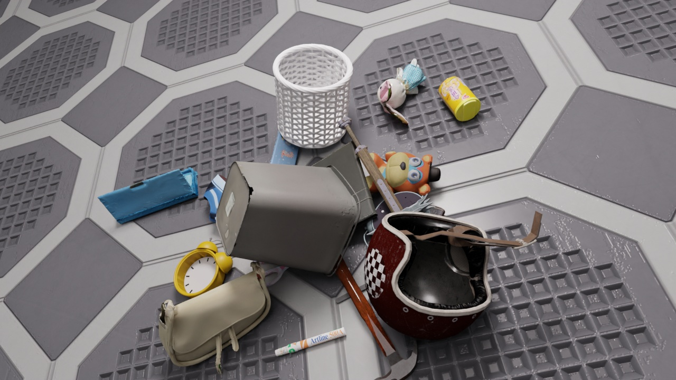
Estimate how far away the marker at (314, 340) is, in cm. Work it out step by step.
Edge pixels: (274, 353), (345, 331)
Real span parallel to the image plane ≈ 14.8 cm
Span in the image = √((345 - 274)² + (353 - 331)²) = 74 px
Focal length ≈ 480 px
Distance = focal length × real span / span in the image = 480 × 14.8 / 74 = 96.0 cm
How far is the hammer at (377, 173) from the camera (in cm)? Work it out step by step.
Edge pixels: (343, 119), (436, 212)
Real span parallel to the image plane ≈ 29.0 cm
Span in the image = √((436 - 343)² + (212 - 119)²) = 132 px
Distance = focal length × real span / span in the image = 480 × 29.0 / 132 = 105.5 cm
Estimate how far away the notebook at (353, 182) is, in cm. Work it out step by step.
Edge pixels: (332, 151), (374, 215)
Real span parallel to the image plane ≈ 17.6 cm
Span in the image = √((374 - 332)² + (215 - 151)²) = 77 px
Distance = focal length × real span / span in the image = 480 × 17.6 / 77 = 109.7 cm
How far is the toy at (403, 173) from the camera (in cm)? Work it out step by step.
Edge pixels: (367, 176), (438, 180)
Real span parallel to the image plane ≈ 16.1 cm
Span in the image = √((438 - 367)² + (180 - 176)²) = 71 px
Distance = focal length × real span / span in the image = 480 × 16.1 / 71 = 108.8 cm
